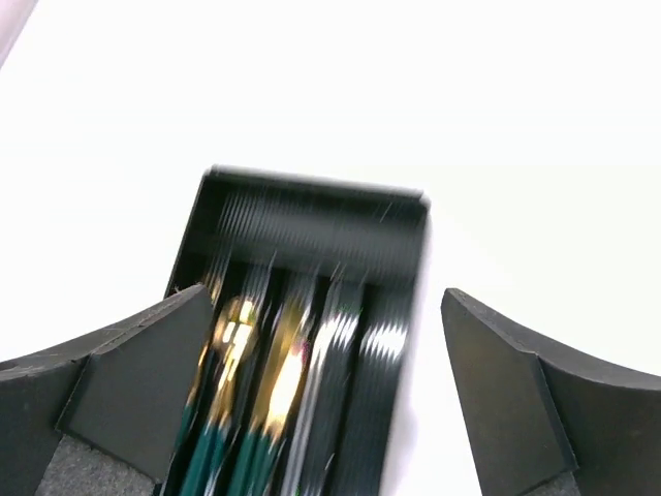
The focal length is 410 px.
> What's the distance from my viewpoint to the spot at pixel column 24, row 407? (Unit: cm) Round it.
6 cm
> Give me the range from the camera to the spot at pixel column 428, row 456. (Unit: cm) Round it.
33 cm
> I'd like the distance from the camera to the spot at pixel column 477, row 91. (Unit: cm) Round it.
41 cm
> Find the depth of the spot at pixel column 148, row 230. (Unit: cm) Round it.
44 cm
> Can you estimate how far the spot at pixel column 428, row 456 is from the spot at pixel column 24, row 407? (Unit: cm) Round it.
33 cm
